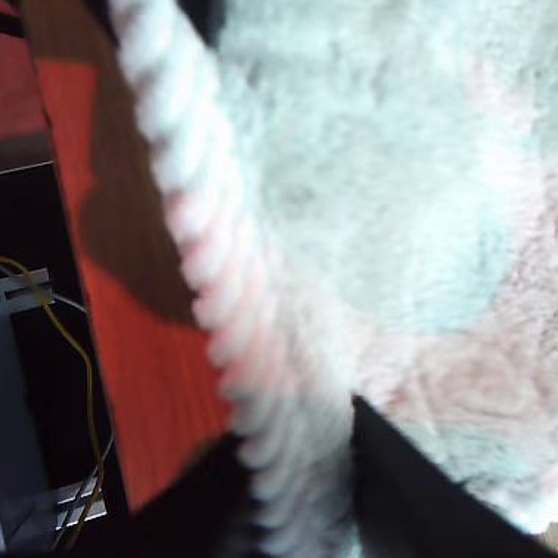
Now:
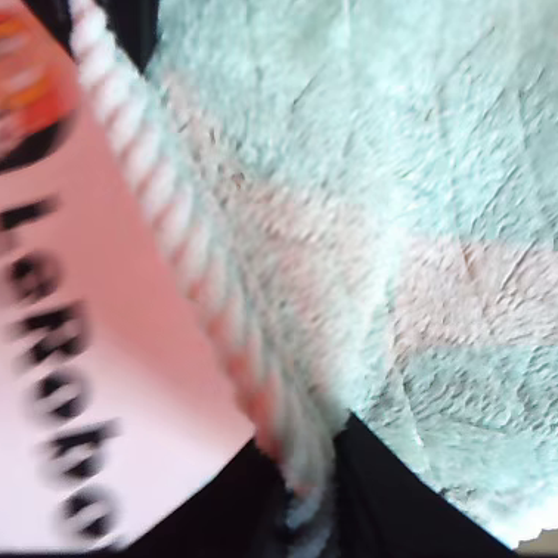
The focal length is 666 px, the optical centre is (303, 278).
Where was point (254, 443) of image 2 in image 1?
on the gripper
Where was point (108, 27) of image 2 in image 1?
moved
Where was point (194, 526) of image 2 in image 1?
on the gripper
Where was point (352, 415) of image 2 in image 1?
on the gripper
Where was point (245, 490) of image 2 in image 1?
on the gripper
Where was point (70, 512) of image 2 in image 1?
out of view
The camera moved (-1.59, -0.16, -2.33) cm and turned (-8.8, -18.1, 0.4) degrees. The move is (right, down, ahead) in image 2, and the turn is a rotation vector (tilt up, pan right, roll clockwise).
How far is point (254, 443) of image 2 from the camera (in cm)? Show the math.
Match in image 1: it moves with the camera, so can't triangulate
Depth ≈ 10.7 cm
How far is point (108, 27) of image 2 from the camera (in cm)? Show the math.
Match in image 1: it moved, so can't triangulate
Depth ≈ 12.0 cm
